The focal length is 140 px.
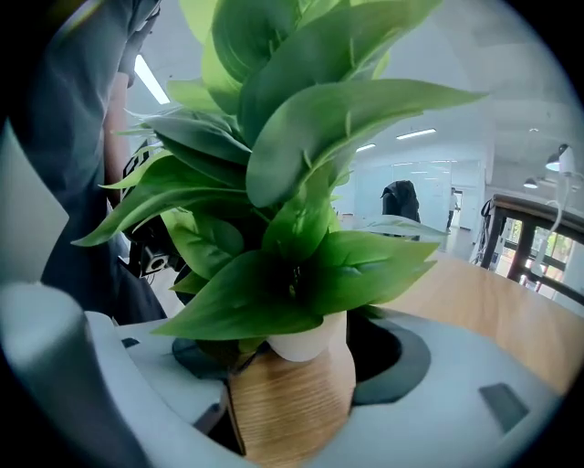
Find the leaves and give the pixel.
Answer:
(314, 127)

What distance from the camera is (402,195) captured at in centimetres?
133.7

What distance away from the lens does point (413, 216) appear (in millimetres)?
1363

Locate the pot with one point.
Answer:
(305,344)
